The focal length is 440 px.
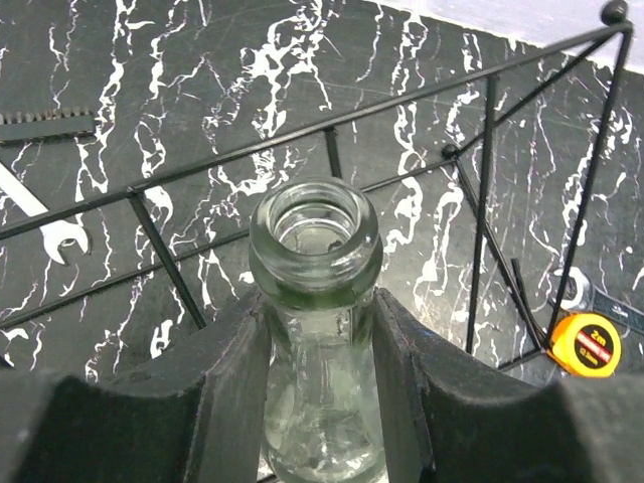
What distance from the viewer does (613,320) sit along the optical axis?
0.404 meters

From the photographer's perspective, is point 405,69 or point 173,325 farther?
point 405,69

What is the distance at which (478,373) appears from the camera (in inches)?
3.02

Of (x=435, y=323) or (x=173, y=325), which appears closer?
(x=173, y=325)

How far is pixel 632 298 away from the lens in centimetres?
41.3

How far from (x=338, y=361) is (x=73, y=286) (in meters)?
0.287

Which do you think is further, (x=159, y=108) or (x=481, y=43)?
(x=481, y=43)

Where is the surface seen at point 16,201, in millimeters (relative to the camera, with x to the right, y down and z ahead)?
(-245, -32, 350)

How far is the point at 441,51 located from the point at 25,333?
17.46 inches

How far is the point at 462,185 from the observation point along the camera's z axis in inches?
16.04

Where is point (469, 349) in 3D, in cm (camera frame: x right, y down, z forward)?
(13.1, 9.6, 38.1)

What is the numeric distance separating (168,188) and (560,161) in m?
0.373

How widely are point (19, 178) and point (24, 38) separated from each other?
4.90 inches

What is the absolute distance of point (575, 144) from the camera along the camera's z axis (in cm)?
43.2

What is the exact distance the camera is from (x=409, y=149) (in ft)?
1.332

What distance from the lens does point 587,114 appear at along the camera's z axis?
1.441 ft

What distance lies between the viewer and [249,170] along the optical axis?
38.2cm
